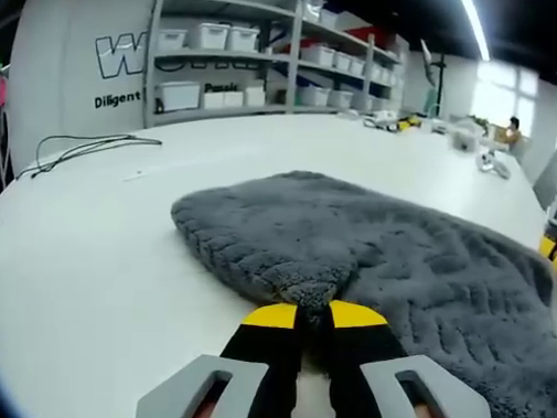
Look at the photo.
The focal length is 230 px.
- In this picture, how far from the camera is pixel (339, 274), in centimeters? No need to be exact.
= 12
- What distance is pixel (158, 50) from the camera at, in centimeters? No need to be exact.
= 150
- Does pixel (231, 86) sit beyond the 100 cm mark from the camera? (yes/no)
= Yes
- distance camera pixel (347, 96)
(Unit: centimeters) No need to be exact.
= 311
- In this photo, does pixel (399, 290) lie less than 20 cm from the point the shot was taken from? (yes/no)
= Yes
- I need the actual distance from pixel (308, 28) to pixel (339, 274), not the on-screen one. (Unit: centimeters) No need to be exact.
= 317
